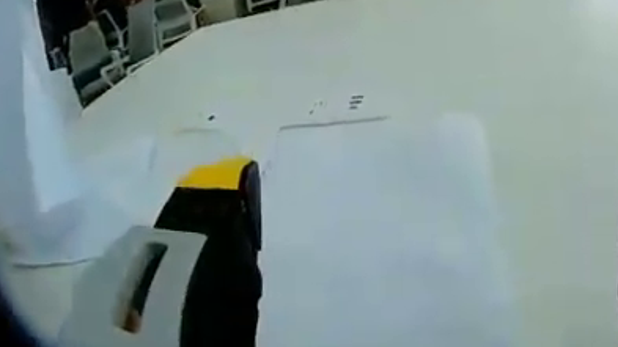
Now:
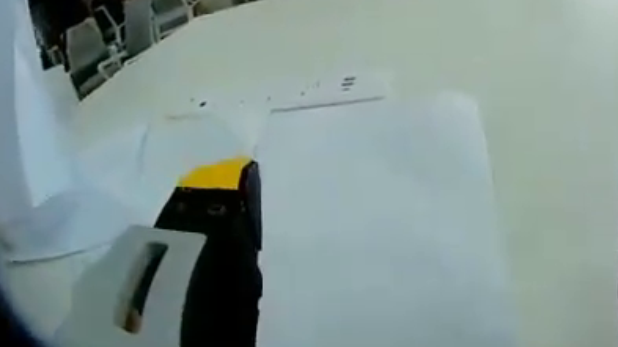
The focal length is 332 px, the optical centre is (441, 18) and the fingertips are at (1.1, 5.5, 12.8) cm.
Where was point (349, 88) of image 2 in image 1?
[356, 107]
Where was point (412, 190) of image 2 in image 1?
[417, 207]
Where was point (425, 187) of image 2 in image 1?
[429, 204]
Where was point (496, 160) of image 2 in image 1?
[498, 178]
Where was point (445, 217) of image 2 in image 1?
[448, 232]
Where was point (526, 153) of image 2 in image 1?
[528, 169]
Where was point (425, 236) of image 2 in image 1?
[428, 249]
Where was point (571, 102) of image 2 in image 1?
[573, 120]
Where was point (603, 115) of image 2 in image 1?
[604, 132]
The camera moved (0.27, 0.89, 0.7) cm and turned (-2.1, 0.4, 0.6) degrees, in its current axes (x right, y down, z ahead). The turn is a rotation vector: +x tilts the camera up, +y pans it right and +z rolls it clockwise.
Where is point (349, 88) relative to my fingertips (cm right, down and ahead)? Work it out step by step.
Same point in image 1: (356, 107)
Lens distortion: small
Without the rotation = (356, 107) rotated by (2.1, -0.4, -0.6) degrees = (355, 95)
Disparity in y = 95 − 88 = 7 px, too small to triangulate
Depth by eye ≈ 31.4 cm
Right of the camera ≈ -9.0 cm
Down from the camera ≈ 6.9 cm
From the fingertips = (right, down, depth) − fingertips = (-9.0, 6.9, 31.4) − (1.1, 5.5, 12.8) = (-10.1, 1.4, 18.6) cm
If I closed now, would that point be between the fingertips? no
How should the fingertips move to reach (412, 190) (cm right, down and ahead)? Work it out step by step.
Same point in image 1: (417, 207)
Lens distortion: too large to triangulate
Depth by eye ≈ 18.0 cm
Right of the camera ≈ -1.7 cm
Down from the camera ≈ 10.4 cm
From the fingertips = (right, down, depth) − fingertips = (-1.7, 10.4, 18.0) − (1.1, 5.5, 12.8) = (-2.8, 4.9, 5.2) cm
If I closed now, would that point be between the fingertips? no
